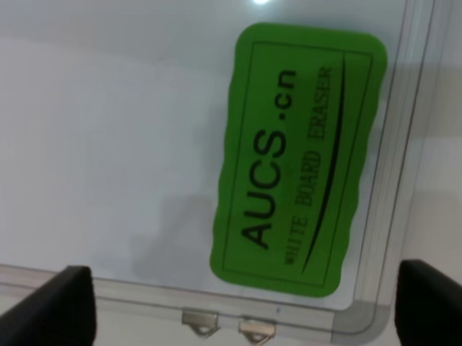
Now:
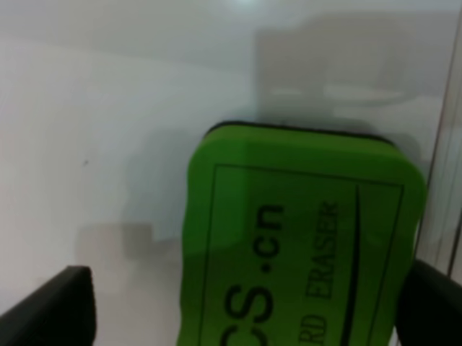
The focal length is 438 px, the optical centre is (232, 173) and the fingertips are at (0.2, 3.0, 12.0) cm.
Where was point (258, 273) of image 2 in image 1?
[277, 120]
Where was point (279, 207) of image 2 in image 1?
[293, 72]
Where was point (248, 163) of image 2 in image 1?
[275, 40]
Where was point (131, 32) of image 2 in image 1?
out of view
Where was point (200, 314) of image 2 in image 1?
[237, 152]
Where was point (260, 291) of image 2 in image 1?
[277, 134]
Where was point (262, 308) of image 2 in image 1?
[278, 147]
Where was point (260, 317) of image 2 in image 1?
[276, 153]
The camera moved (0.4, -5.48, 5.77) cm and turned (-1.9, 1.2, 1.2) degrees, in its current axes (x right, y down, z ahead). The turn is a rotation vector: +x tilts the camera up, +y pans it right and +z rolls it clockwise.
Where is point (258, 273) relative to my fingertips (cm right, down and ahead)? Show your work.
Same point in image 1: (277, 120)
Lens distortion: small
With the camera's turn undone = (277, 120) rotated by (1.9, -1.2, -1.2) degrees = (267, 104)
Disparity in y = 104 - 273 = -169 px
Pixels from centre = 104 - 173 = -69 px
Depth = (focal length * move down - pixels from centre * move ahead) / disparity = (438 * (-5.48) - (-69) * 5.77) / (-169) = (-2400.24 - (-398.13)) / (-169) = -2002.11 / (-169) = 11.8 cm
Right of the camera = (x - centre x) * depth / focal length = (258 - 232) * 11.8 / 438 = 0.7 cm
Down from the camera = (y - centre y) * depth / focal length = (273 - 173) * 11.8 / 438 = 2.7 cm
From the fingertips = (right, down, depth) - fingertips = (0.7, 2.7, 11.8) - (0.2, 3.0, 12.0) = (0.5, -0.3, -0.2) cm
Would the fingertips close on that exact spot? yes
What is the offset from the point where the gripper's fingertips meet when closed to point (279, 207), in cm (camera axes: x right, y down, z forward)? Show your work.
Same point in image 1: (293, 72)
Lens distortion: small
With the camera's turn undone = (293, 72) rotated by (1.9, -1.2, -1.2) degrees = (282, 56)
Disparity in y = 56 - 207 = -151 px
Pixels from centre = 56 - 173 = -117 px
Depth = (focal length * move down - pixels from centre * move ahead) / disparity = (438 * (-5.48) - (-117) * 5.77) / (-151) = (-2400.24 - (-675.09)) / (-151) = -1725.15 / (-151) = 11.4 cm
Right of the camera = (x - centre x) * depth / focal length = (279 - 232) * 11.4 / 438 = 1.2 cm
Down from the camera = (y - centre y) * depth / focal length = (207 - 173) * 11.4 / 438 = 0.9 cm
From the fingertips = (right, down, depth) - fingertips = (1.2, 0.9, 11.4) - (0.2, 3.0, 12.0) = (1.0, -2.1, -0.6) cm
Would the fingertips close on that exact spot? no
